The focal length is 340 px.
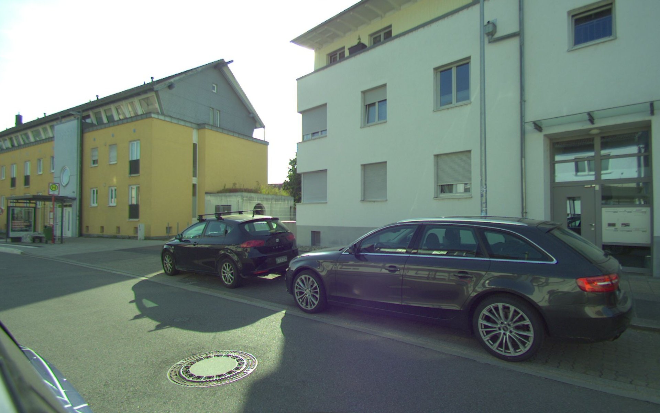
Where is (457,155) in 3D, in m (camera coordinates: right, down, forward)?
(4.07, -1.49, 10.53)

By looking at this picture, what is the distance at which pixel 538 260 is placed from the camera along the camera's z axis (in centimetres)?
341

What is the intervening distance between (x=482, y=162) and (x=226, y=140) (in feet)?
67.9

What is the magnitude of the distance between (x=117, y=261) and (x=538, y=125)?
13391 mm

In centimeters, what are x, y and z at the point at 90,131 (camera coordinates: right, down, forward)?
(-1693, -516, 2474)

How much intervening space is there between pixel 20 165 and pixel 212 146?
801 inches

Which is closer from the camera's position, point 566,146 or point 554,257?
point 554,257

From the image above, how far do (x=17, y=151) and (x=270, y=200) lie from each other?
25414 millimetres

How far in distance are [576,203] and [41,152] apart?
36.5 m

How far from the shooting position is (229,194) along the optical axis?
22.5m

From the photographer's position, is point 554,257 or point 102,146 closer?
point 554,257

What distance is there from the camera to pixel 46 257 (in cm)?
1321

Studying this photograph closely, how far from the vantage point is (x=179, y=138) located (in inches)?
901

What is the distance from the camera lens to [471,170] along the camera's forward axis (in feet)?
33.6

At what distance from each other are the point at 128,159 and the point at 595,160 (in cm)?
2416

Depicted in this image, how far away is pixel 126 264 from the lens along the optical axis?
1079 centimetres

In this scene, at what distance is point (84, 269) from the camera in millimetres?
10063

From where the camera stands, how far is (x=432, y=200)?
10.9 metres

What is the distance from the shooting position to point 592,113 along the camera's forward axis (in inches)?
318

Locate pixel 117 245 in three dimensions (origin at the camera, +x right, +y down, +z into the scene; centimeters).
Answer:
(-1062, 199, 1752)

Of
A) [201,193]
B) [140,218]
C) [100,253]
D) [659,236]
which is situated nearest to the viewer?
[659,236]

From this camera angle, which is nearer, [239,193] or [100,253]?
[100,253]

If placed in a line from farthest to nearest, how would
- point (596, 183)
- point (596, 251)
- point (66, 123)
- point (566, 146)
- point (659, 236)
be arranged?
point (66, 123) > point (566, 146) > point (596, 183) > point (659, 236) > point (596, 251)
